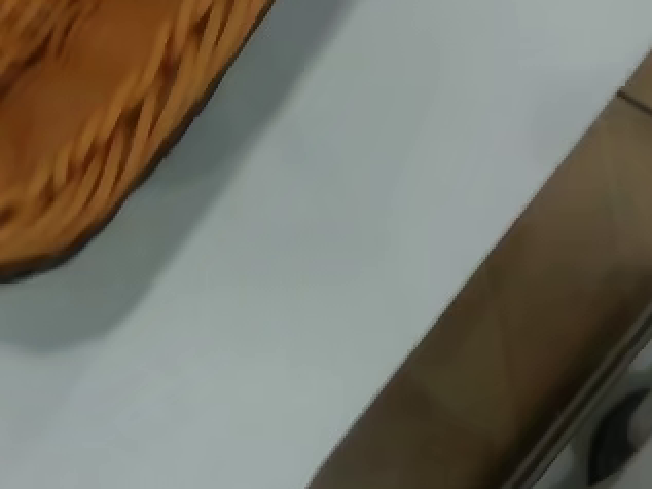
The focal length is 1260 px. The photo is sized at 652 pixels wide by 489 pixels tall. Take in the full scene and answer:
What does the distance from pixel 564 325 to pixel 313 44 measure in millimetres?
854

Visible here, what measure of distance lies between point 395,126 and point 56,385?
0.124 m

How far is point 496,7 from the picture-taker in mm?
385

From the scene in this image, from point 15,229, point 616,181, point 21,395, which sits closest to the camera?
point 15,229

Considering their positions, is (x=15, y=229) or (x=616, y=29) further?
(x=616, y=29)

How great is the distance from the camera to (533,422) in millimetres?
1171

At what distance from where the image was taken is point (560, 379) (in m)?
1.179

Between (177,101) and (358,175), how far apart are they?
122 mm

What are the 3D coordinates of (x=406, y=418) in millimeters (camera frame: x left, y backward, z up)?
(-74, -1151, -159)

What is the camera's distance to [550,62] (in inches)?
15.22

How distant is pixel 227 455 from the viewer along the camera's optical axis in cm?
35.7

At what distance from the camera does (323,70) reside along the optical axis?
14.69 inches

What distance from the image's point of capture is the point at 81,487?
344mm

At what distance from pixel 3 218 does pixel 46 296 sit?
10.0 cm

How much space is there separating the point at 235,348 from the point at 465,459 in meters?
0.827

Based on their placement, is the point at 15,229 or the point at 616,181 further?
the point at 616,181

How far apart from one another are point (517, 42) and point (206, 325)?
126 mm

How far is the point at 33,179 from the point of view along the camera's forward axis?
251 mm

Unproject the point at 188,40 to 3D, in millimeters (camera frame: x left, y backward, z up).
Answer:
(29, -263, 42)

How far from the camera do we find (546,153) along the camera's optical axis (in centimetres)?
38.4

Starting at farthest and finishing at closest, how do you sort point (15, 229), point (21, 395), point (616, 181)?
point (616, 181), point (21, 395), point (15, 229)

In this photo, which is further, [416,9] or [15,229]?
[416,9]

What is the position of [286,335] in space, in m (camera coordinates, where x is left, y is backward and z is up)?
(0.011, -0.364, -0.027)
